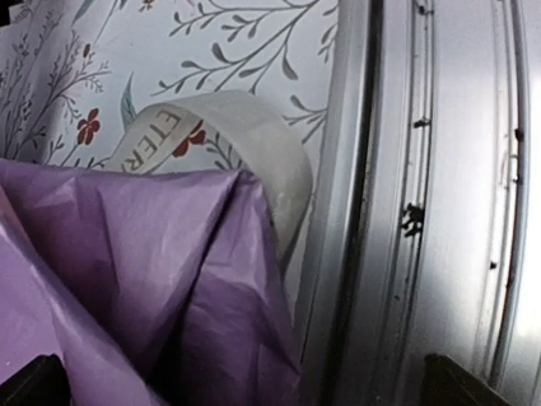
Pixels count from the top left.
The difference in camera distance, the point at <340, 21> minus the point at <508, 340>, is 39 mm.
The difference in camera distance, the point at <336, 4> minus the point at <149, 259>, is 48 mm.
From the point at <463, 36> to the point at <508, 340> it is 96 mm.
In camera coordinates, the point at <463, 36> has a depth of 128 mm.
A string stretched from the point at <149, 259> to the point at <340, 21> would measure 108 mm.
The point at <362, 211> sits 137 mm from the camera.
